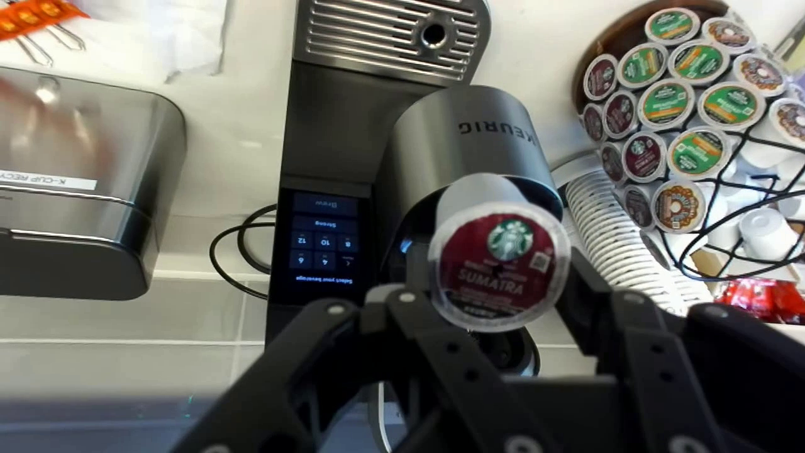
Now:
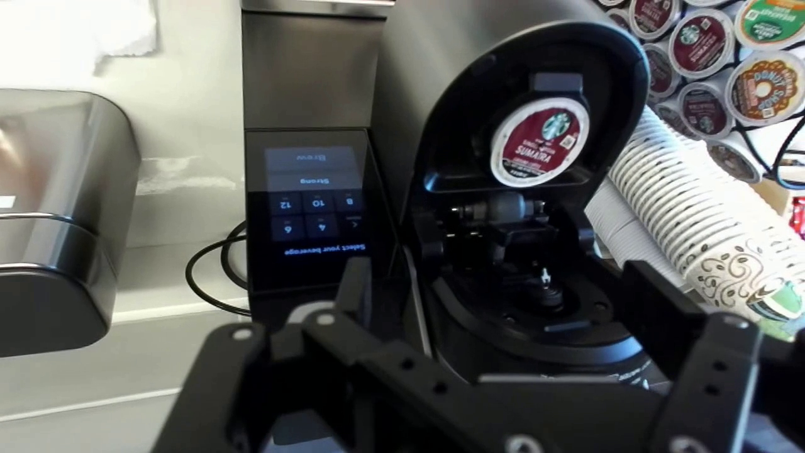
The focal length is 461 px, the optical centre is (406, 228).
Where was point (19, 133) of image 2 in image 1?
[96, 120]
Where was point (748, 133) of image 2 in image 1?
[665, 234]
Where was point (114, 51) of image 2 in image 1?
[184, 69]
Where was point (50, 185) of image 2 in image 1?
[121, 173]
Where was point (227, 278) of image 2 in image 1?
[240, 255]
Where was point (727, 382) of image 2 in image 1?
on the gripper
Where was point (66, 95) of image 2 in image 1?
[137, 94]
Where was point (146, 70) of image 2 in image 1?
[206, 84]
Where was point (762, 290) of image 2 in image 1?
hidden
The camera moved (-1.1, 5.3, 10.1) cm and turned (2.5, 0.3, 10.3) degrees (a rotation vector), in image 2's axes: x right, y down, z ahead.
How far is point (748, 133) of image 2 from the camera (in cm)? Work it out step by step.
Same point in image 1: (665, 234)
Lens distortion: small
With the camera's turn undone = (665, 234) rotated by (-2.5, -0.3, -10.3) degrees = (660, 208)
Shift in x = 660 - 748 = -88 px
Pixels from centre = 660 - 406 = 254 px
Depth = (focal length × move right - pixels from centre × move ahead) / shift = (461 × (-1.1) - 254 × 10.1) / (-88) = (-507.1 - 2565.4) / (-88) = -3072.5 / (-88) = 34.9 cm
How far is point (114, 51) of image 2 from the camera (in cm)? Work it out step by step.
Same point in image 1: (184, 69)
Lens distortion: small
With the camera's turn undone = (184, 69) rotated by (-2.5, -0.3, -10.3) degrees = (161, 132)
Shift in y = 132 - 51 = 81 px
Pixels from centre = 132 - 228 = -96 px
Depth = (focal length × move down - pixels from centre × move ahead) / shift = (461 × 5.3 - (-96) × 10.1) / 81 = (2443.3 - (-969.6)) / 81 = 3412.9 / 81 = 42.1 cm
